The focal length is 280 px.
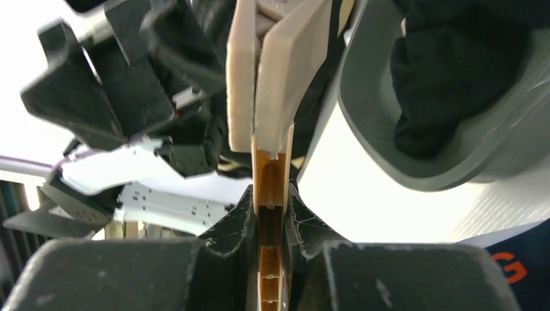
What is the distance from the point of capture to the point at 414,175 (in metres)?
0.201

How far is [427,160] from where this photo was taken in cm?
24.0

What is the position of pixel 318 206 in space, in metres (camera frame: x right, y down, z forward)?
(0.079, 0.088, 0.493)

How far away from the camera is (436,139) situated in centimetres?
23.8

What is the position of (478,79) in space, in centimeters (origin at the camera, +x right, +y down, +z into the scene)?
(15.4, -5.8, 20.8)

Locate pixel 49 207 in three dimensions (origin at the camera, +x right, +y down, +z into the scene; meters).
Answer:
(-0.692, 0.156, 0.858)

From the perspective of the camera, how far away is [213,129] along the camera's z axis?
33.5cm

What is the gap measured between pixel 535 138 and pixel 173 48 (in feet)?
0.664

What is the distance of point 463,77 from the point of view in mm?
214

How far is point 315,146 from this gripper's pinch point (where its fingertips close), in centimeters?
42.8

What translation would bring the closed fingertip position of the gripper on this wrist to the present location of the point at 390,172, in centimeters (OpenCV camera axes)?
(9.2, -0.4, 6.7)

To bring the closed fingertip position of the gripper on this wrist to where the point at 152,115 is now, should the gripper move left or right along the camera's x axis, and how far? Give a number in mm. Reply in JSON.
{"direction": "left", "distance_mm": 86}

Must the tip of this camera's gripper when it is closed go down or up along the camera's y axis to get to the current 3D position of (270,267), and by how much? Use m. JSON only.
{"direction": "down", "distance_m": 0.022}

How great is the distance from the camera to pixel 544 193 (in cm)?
17.0

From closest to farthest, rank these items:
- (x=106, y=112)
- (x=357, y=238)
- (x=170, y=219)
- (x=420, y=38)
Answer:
(x=106, y=112)
(x=420, y=38)
(x=357, y=238)
(x=170, y=219)

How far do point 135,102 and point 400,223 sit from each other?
267 mm

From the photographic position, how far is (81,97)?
16.5 cm

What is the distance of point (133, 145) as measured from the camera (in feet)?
1.150

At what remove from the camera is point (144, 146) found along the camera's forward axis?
1.129ft

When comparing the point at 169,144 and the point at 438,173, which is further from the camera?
the point at 169,144

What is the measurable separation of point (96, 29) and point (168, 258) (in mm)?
248

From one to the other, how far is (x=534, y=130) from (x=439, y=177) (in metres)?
0.052

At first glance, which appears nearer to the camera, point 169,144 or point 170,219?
point 169,144

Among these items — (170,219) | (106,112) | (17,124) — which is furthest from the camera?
(17,124)

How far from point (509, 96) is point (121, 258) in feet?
0.842

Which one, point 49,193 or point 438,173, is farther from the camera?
point 49,193

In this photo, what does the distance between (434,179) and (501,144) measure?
1.62 inches
